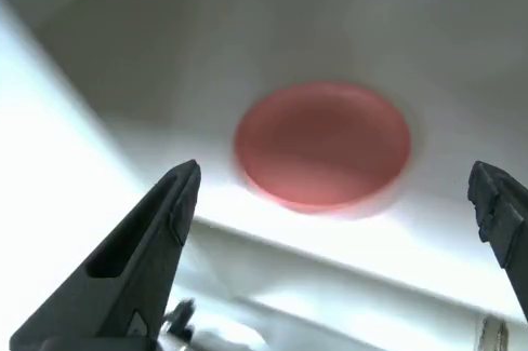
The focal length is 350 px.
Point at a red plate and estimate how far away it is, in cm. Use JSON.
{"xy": [321, 140], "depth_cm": 33.5}
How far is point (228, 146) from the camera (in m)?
0.357
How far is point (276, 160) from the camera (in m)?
0.328
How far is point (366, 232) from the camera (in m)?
0.296
